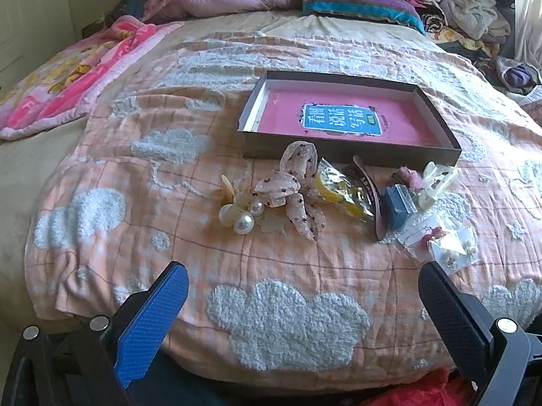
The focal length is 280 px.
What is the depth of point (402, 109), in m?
0.488
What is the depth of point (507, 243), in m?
0.287
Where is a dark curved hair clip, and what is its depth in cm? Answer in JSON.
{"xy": [372, 194], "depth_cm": 30.5}
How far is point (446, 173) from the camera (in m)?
0.334
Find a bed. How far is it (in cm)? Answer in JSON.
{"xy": [87, 153], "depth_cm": 36.6}
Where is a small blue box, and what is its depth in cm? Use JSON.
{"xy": [400, 206], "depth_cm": 28.8}
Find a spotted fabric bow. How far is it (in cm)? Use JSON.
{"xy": [292, 186], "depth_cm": 27.9}
